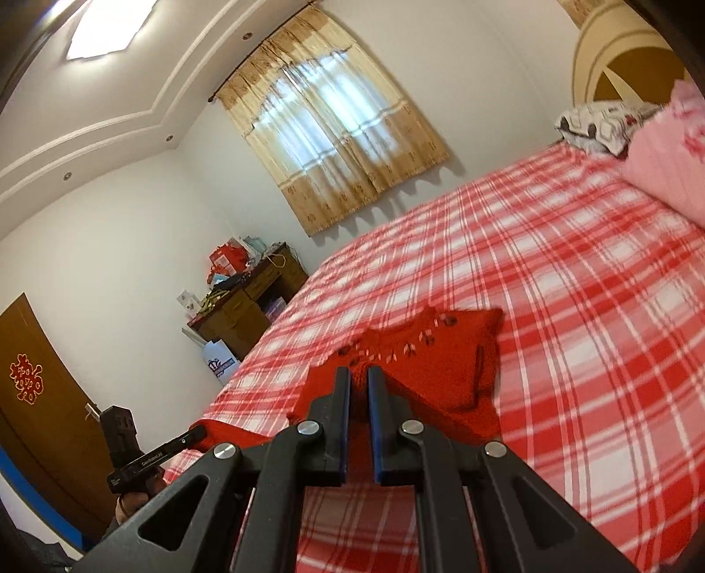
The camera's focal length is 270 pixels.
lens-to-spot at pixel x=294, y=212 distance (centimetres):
243
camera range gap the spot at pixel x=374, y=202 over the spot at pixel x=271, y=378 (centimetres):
149
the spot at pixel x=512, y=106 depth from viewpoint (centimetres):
135
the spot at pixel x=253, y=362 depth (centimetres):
87
